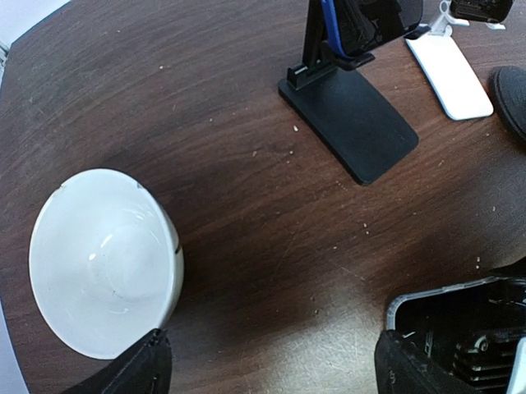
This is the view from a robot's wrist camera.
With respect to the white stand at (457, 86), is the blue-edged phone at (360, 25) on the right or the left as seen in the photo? Left
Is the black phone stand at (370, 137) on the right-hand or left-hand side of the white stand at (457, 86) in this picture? Left
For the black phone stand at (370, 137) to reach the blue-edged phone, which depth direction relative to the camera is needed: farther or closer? Closer
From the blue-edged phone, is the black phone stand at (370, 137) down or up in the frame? Down
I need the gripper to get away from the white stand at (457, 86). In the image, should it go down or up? Down
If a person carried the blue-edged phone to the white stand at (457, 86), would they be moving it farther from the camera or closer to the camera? Farther
